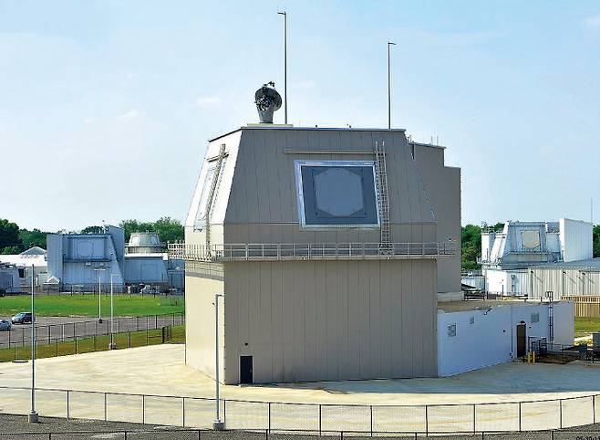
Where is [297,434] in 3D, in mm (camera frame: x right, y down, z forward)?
(-100, 9392, 39719)

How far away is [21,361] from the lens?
217 feet

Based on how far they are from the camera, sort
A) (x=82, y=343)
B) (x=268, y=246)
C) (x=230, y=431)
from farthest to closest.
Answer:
(x=82, y=343)
(x=268, y=246)
(x=230, y=431)

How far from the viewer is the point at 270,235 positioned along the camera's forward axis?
177 ft

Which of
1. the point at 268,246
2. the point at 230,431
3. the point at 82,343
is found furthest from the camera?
the point at 82,343

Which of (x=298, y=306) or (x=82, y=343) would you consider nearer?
(x=298, y=306)

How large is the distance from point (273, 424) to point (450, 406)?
9.47 meters

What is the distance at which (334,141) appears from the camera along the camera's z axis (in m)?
56.8

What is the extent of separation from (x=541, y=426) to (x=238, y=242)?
68.0 ft

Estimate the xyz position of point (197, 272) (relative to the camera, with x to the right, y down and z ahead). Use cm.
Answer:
(-681, 348, 6028)

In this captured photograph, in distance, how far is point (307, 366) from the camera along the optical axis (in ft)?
178

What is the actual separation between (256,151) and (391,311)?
1280 centimetres

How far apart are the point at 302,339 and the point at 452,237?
21322 millimetres

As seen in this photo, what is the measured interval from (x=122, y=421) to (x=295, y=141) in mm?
21157

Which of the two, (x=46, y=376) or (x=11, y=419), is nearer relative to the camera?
(x=11, y=419)

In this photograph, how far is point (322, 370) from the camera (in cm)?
5444

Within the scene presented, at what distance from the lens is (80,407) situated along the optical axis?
1832 inches

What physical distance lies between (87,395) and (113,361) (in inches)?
586

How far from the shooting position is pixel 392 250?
55.3m

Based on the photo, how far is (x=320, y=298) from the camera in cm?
5462

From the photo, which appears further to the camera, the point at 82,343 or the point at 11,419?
the point at 82,343

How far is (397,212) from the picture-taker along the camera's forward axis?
56219 mm

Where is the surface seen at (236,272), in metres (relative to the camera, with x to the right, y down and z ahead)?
(-3.73, 3.09, 53.47)
